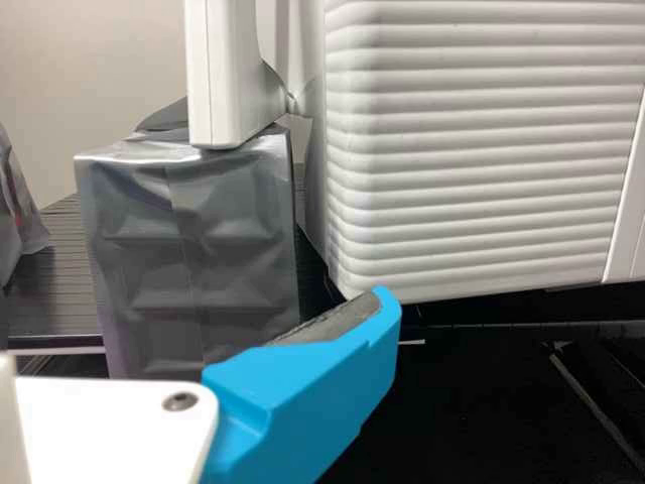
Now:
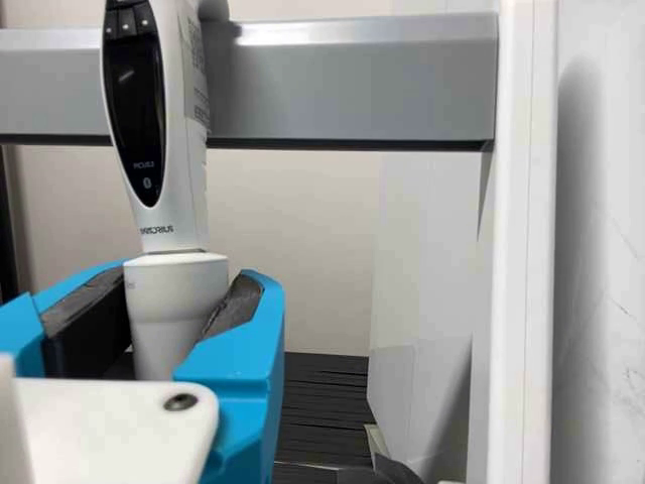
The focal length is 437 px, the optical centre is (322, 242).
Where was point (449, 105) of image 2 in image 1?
out of view
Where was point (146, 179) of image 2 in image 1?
out of view
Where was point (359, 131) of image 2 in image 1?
out of view
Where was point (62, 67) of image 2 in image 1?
out of view
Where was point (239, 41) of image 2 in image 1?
out of view
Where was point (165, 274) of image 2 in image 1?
out of view
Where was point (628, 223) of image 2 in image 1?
out of view
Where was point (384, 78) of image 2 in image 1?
out of view
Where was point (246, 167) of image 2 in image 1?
out of view
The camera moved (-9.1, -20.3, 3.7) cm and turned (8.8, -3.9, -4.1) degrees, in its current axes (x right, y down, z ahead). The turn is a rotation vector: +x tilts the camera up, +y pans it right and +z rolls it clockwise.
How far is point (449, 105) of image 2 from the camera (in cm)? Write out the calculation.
Match in image 1: out of view, so can't triangulate
Depth ≈ 16.0 cm
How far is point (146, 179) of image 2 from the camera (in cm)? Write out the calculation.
Match in image 1: out of view, so can't triangulate
Depth ≈ 11.1 cm
